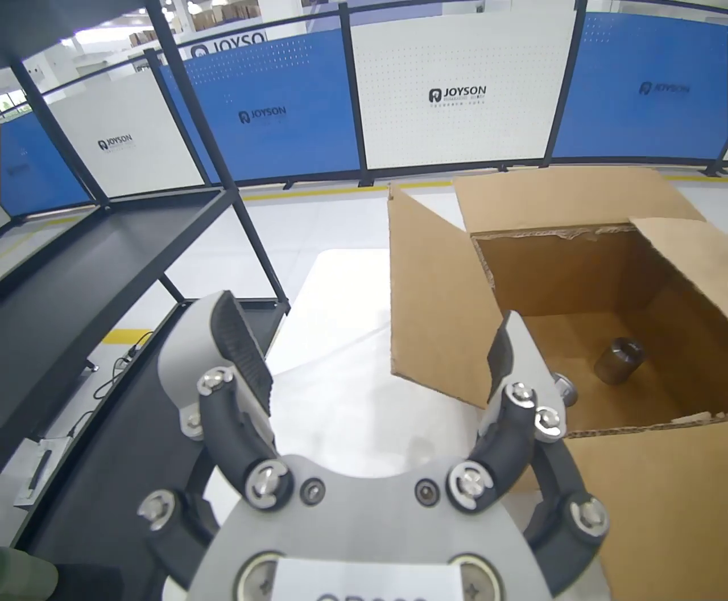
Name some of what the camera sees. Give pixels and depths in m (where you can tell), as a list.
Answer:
- box [433,320]
- dark cylinder [620,361]: 0.303 m

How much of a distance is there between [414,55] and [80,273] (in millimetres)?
2203

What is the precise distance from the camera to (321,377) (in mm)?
393

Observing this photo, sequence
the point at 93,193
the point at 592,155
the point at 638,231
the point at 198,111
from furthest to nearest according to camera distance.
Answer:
the point at 592,155, the point at 93,193, the point at 198,111, the point at 638,231

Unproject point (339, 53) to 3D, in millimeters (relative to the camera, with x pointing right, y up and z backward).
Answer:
(-212, 1670, -1749)

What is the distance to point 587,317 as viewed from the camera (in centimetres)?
40.3

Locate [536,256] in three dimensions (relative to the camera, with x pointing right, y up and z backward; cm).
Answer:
(21.0, 5.6, -34.1)

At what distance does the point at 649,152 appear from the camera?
1952 mm

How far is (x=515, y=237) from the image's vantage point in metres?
0.321

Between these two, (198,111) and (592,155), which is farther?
(592,155)

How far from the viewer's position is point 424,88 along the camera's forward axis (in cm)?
185.9

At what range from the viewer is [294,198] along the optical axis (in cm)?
231.3

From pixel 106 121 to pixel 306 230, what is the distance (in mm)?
1916

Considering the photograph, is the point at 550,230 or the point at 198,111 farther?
the point at 198,111

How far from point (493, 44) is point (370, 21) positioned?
81.2 cm

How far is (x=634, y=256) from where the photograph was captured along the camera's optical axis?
1.094 ft

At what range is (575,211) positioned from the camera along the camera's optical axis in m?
0.328

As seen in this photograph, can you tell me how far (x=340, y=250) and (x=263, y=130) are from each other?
6.907 feet
